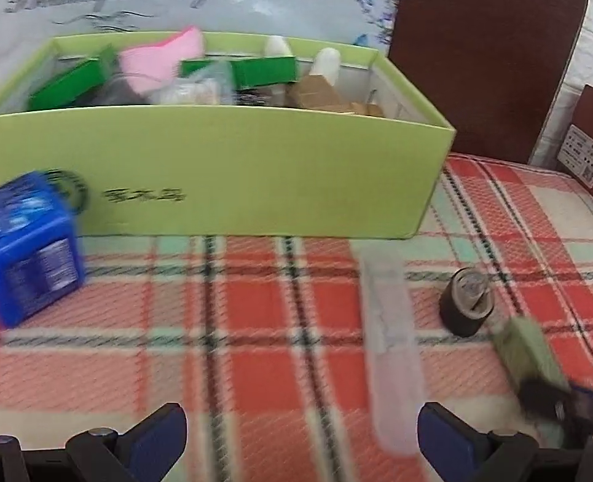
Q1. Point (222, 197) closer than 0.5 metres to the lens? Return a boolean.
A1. True

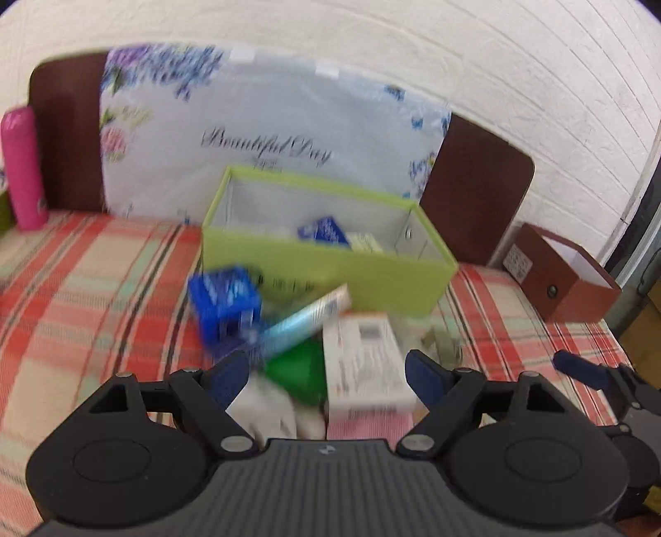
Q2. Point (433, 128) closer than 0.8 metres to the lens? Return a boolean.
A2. True

